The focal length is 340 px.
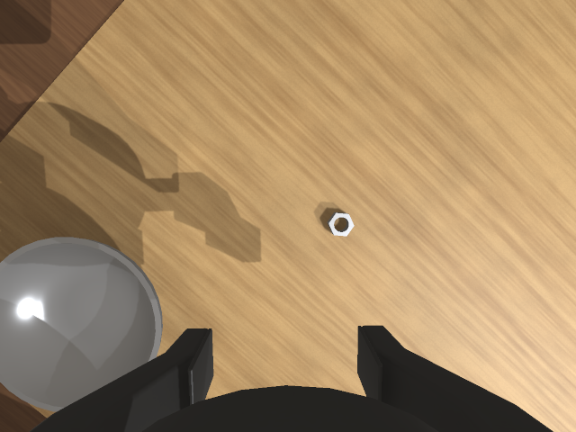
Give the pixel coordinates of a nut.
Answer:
(347,227)

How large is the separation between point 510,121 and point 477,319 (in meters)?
0.120

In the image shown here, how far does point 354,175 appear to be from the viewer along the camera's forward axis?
0.649 ft

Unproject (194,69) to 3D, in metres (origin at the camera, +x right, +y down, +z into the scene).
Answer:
(-0.052, -0.082, 0.190)

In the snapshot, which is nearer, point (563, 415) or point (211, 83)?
point (211, 83)

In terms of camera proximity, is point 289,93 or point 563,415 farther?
point 563,415

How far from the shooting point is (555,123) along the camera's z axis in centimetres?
19.9

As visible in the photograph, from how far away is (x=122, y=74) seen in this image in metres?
0.189

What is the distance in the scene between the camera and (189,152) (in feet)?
0.636

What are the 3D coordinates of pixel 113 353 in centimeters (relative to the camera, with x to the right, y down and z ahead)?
(-10.1, 8.0, 19.6)

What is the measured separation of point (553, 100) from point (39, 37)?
0.295 m

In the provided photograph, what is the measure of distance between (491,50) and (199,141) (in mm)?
176

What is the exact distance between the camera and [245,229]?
199mm

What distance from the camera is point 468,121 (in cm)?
19.7

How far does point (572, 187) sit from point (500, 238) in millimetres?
52

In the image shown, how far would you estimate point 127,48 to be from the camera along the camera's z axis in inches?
7.40

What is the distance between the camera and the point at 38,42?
0.617ft

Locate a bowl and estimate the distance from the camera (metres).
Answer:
[73,319], 0.196 metres
